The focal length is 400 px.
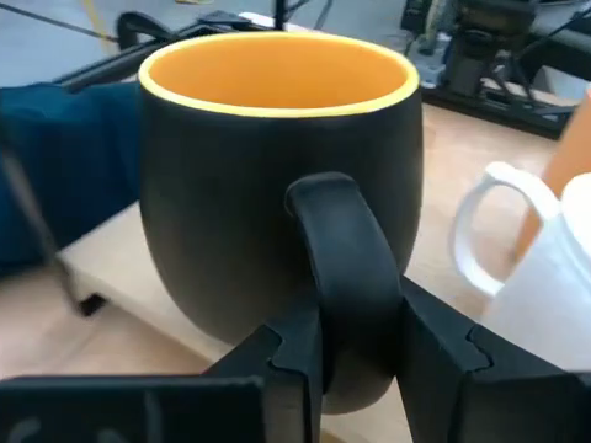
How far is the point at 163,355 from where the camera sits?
0.22 m

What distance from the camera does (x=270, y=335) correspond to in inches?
2.79

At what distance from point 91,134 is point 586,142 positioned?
26.2cm

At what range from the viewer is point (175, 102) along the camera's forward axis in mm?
103

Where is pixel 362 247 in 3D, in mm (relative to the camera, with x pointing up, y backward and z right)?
(-6, -85, 15)

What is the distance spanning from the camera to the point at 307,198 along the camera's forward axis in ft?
0.31

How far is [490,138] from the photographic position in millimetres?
467

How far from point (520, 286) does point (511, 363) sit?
9.9 centimetres

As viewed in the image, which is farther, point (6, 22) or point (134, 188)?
point (6, 22)

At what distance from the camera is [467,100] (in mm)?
501

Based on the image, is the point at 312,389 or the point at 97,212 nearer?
the point at 312,389

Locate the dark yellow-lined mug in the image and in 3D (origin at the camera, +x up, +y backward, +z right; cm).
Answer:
(281, 196), at (0.7, -10.4, -0.3)

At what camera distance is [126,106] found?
28.9 cm

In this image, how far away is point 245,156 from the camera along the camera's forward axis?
100 mm

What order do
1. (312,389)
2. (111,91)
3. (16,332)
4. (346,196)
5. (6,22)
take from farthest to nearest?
(6,22) → (111,91) → (16,332) → (346,196) → (312,389)

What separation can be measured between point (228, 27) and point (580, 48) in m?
0.58

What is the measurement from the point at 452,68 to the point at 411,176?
0.45 metres

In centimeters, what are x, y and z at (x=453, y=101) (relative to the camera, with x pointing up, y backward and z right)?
(15.6, -50.4, 20.5)
